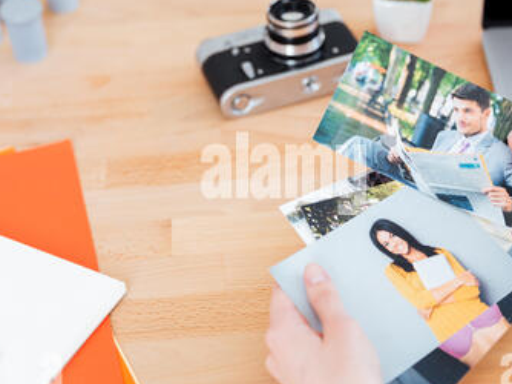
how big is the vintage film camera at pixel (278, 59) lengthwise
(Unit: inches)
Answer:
4.8 inches
